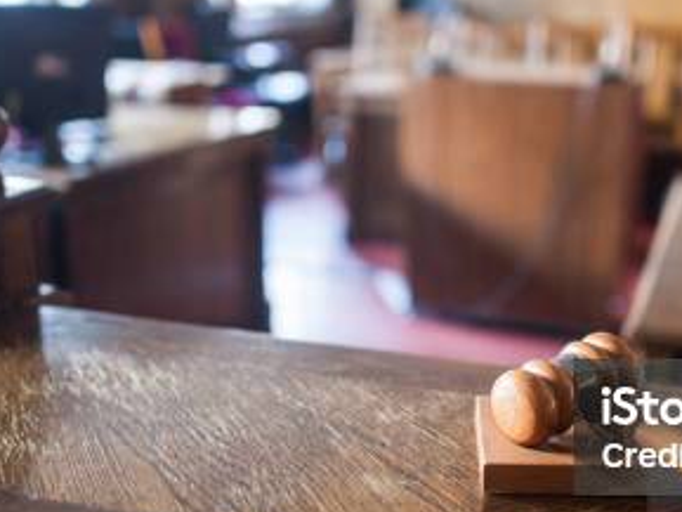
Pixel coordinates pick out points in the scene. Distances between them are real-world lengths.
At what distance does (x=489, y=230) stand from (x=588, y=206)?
42 centimetres

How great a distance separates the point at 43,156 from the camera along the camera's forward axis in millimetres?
2795

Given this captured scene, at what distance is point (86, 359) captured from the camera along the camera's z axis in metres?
1.24

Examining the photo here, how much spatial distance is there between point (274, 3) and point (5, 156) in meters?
6.97

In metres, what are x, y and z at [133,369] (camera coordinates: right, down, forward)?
(-0.25, 0.14, 1.20)

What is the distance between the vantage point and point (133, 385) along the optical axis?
1154 mm

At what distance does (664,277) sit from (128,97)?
3190 mm

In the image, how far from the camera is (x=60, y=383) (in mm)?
1171

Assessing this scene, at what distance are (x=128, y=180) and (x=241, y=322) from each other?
1.01m

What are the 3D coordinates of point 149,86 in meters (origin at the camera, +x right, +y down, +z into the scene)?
(-0.89, -0.80, 4.75)

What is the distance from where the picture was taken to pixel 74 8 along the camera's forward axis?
2.85 meters

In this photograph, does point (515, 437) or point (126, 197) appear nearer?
point (515, 437)

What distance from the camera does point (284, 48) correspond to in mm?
8650

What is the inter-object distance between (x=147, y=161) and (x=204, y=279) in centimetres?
60

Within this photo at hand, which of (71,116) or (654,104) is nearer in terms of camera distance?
(71,116)

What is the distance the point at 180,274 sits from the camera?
126 inches

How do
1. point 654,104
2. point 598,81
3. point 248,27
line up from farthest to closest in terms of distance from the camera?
point 248,27 → point 654,104 → point 598,81

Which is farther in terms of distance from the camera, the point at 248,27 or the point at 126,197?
the point at 248,27

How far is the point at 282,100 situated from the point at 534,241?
13.5 ft

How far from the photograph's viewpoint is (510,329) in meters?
4.10

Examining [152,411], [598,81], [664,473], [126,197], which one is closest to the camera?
[664,473]

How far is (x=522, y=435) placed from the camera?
90cm

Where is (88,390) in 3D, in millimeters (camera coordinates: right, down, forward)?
(-284, 153, 1148)
